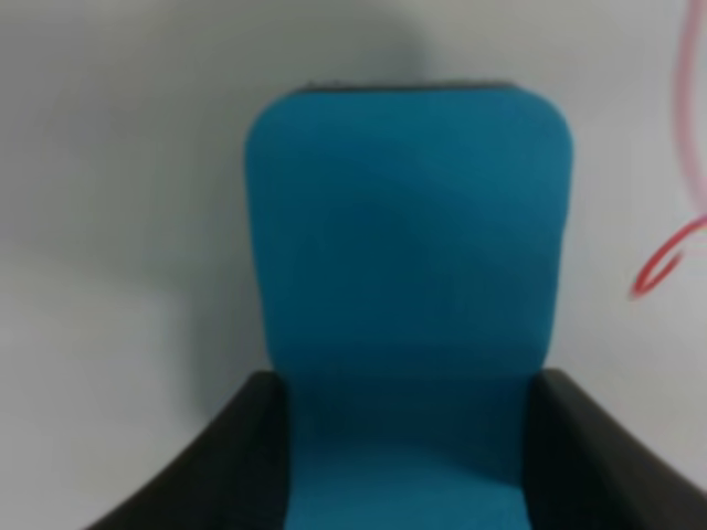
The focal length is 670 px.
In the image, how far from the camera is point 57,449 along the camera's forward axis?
15.4 cm

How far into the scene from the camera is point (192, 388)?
151 mm

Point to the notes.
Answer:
(653,262)

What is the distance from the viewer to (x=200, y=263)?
0.143 meters

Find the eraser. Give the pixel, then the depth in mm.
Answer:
[409,266], 115 mm

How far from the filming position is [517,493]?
12.9cm

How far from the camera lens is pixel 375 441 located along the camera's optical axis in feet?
0.415

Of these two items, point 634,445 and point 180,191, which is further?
point 180,191

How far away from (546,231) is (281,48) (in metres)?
0.060

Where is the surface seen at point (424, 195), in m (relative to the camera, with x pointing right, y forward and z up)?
(0.011, 0.111, 0.012)

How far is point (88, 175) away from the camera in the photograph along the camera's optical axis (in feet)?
0.443

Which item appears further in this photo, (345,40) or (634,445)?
(345,40)

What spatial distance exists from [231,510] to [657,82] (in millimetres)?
107

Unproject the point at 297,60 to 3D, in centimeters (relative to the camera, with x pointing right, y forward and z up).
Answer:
(-1.2, 12.9, 4.0)

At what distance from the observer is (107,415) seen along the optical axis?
0.152m

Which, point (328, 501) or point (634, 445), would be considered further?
point (328, 501)

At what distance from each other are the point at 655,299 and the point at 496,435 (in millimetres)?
48

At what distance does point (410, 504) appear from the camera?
0.131m

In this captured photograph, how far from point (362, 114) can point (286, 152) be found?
0.045ft
